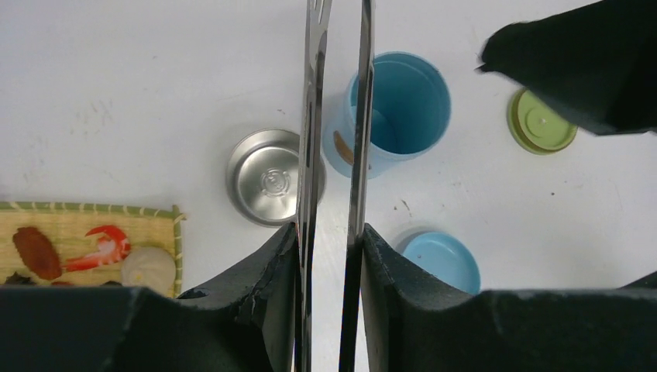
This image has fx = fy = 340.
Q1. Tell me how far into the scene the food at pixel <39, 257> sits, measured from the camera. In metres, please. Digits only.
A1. 0.371

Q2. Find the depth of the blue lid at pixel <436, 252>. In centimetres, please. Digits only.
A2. 46.3

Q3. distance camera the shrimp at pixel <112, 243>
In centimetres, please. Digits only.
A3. 38.9

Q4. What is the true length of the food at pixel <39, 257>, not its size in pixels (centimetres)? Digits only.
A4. 6.5

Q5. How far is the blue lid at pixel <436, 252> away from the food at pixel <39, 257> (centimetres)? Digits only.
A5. 48.0

